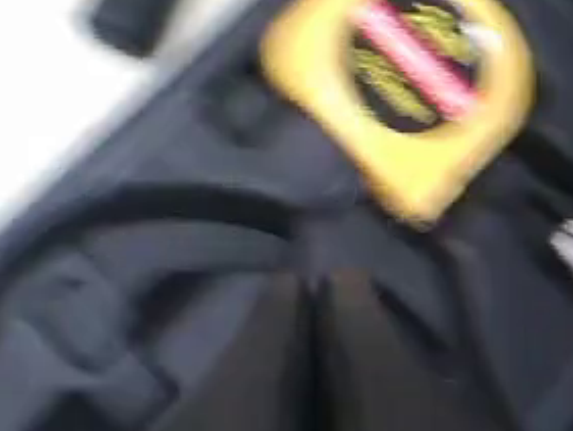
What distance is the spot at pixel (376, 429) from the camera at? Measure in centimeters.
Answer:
8.4 cm, roughly.
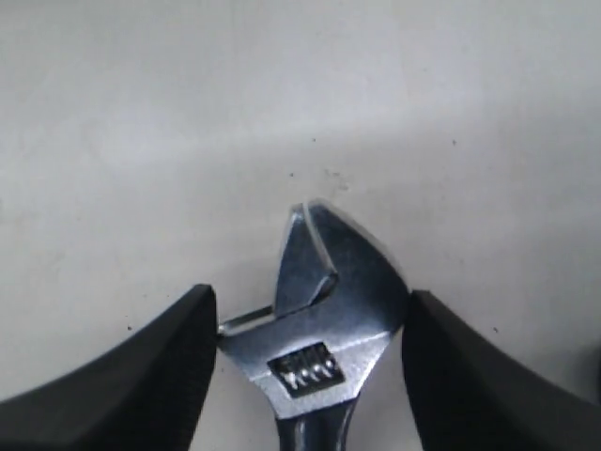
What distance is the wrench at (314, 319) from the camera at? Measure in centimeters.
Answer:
11.3 cm, roughly.
